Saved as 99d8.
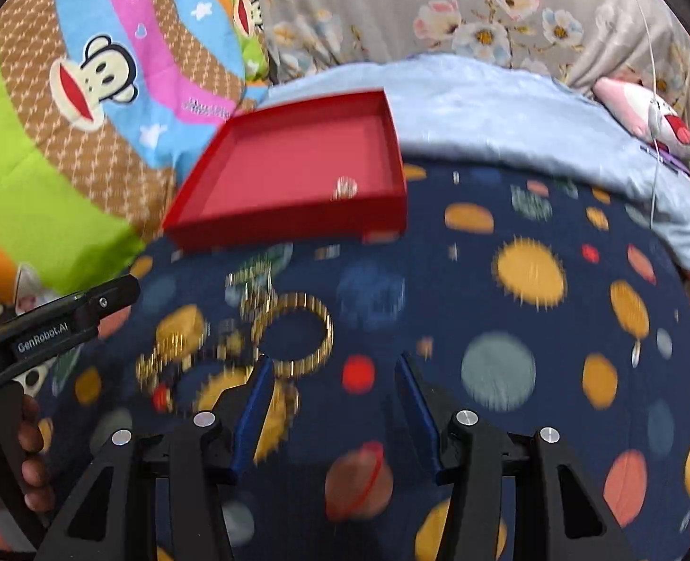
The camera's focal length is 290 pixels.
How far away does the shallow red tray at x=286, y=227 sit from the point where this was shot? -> The shallow red tray at x=286, y=227 is at a depth of 25.5 cm.
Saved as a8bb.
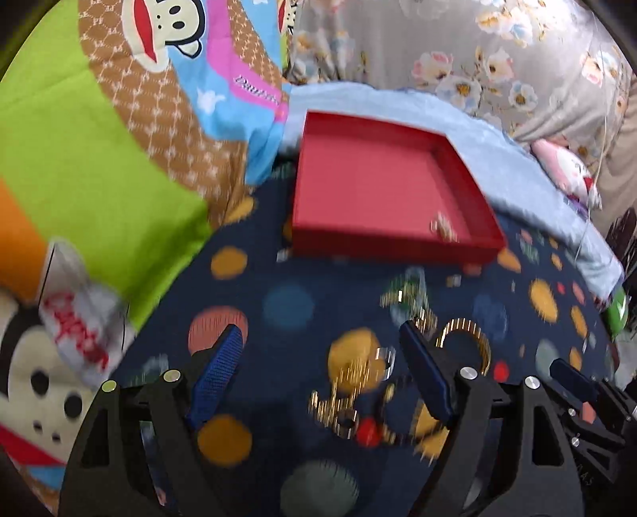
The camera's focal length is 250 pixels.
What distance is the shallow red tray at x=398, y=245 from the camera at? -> The camera is separated from the shallow red tray at x=398, y=245 by 22.1 cm.
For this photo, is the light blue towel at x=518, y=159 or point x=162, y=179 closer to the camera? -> Between the light blue towel at x=518, y=159 and point x=162, y=179, the one closer to the camera is point x=162, y=179.
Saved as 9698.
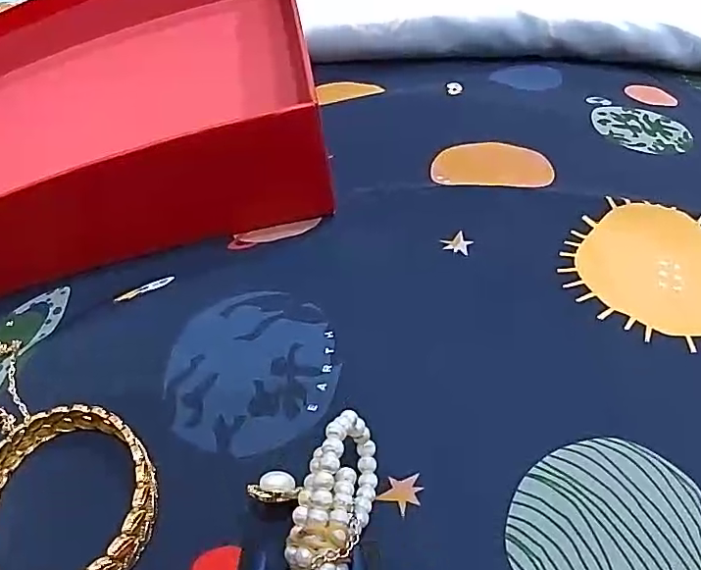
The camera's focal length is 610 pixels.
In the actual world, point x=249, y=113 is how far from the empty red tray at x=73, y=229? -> Taking depth into account, point x=249, y=113 and the empty red tray at x=73, y=229 are 10.8 cm apart.
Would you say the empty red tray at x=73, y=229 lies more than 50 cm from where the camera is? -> no
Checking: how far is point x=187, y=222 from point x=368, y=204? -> The distance of point x=187, y=222 from point x=368, y=204 is about 6.6 cm.
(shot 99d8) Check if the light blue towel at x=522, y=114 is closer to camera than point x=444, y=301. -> no
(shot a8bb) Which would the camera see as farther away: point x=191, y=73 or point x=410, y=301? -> From the camera's viewpoint, the farther of point x=191, y=73 and point x=410, y=301 is point x=191, y=73.
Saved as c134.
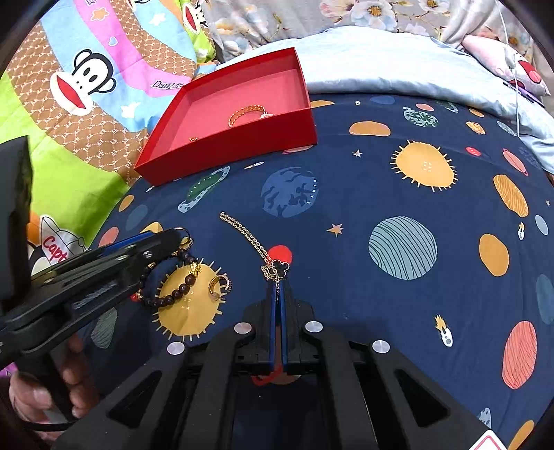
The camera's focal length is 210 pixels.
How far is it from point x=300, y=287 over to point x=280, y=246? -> A string stretched from point x=300, y=287 to point x=280, y=246 would measure 3.6 cm.
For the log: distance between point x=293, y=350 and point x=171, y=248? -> The direct distance between point x=293, y=350 and point x=171, y=248 works out to 12.3 cm.
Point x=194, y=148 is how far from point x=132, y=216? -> The vector from point x=132, y=216 to point x=194, y=148 has a length of 12.9 cm.
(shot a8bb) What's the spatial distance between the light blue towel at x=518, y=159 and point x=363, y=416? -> Taking depth into account, the light blue towel at x=518, y=159 and point x=363, y=416 are 111.1 cm apart.
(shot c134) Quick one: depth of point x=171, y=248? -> Point x=171, y=248 is at a depth of 15.1 cm.
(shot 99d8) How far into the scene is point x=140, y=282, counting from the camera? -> From where the picture was taken, point x=140, y=282 is about 26.6 cm away.
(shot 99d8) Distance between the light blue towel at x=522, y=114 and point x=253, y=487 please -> The distance separating the light blue towel at x=522, y=114 and point x=253, y=487 is roughly 69.7 cm.
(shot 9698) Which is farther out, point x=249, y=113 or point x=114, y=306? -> Looking at point x=249, y=113 and point x=114, y=306, the one further back is point x=249, y=113.
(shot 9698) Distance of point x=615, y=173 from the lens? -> The distance between the lens and point x=615, y=173 is 23.1 cm.
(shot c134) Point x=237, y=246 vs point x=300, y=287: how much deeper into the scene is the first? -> Point x=237, y=246 sits deeper in the scene than point x=300, y=287, by 3.3 cm.
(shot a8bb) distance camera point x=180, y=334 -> The range from the camera to point x=180, y=334 is 16.5 cm.
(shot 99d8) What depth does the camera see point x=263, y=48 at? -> The picture puts point x=263, y=48 at a depth of 74.6 cm.
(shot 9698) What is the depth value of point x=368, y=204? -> The camera's distance to point x=368, y=204 comes out to 22.6 cm.
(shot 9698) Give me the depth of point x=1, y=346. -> Point x=1, y=346 is at a depth of 19.2 cm.
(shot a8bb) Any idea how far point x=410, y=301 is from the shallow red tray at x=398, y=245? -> A string stretched from point x=410, y=301 to the shallow red tray at x=398, y=245 would measure 5.3 cm.
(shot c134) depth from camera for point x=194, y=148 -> Looking through the camera, point x=194, y=148 is about 21.6 cm away.
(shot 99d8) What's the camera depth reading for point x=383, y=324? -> The camera's distance to point x=383, y=324 comes out to 19.3 cm.
